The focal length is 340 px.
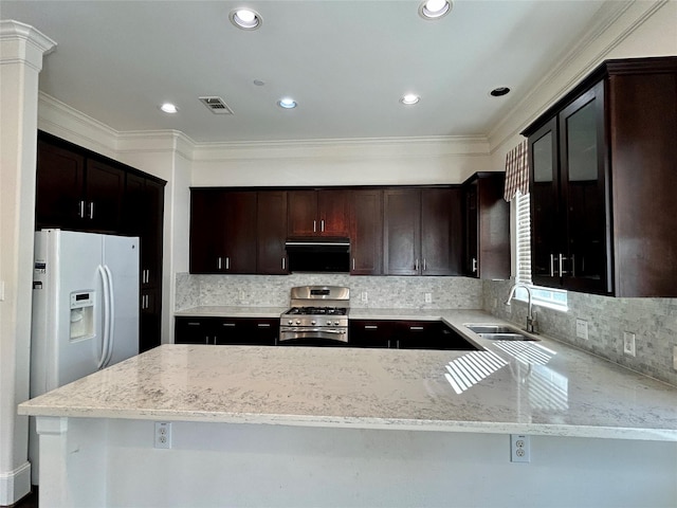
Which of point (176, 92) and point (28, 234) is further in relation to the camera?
point (176, 92)

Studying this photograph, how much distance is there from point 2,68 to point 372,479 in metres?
3.19

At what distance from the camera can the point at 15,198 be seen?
6.89 feet

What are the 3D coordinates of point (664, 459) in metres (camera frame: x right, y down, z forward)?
(1.28, 0.81, 1.31)

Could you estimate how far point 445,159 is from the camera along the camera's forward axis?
3945 mm

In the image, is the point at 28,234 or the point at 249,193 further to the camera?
the point at 249,193

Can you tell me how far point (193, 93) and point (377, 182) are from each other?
2104mm

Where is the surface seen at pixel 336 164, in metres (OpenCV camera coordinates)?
(-0.02, -1.08, 4.05)

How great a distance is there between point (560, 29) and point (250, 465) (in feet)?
9.60

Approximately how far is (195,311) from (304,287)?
1279 millimetres

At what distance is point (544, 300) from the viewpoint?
2703mm

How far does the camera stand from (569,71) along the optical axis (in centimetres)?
232

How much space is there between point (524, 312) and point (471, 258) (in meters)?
0.74

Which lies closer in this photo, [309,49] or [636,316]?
[636,316]

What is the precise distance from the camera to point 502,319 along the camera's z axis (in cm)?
338

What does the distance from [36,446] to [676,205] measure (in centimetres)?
373

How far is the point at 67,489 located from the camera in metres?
1.31

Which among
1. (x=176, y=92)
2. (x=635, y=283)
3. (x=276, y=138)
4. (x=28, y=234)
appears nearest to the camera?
(x=635, y=283)

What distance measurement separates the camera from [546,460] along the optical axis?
1.36 metres

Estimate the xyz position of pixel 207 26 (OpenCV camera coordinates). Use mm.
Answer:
(-798, -1386, 2051)

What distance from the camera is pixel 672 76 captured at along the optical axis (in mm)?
1373

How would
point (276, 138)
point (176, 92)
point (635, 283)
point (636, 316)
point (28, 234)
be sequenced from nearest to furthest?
point (635, 283), point (636, 316), point (28, 234), point (176, 92), point (276, 138)

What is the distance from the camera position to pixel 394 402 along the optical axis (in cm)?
127
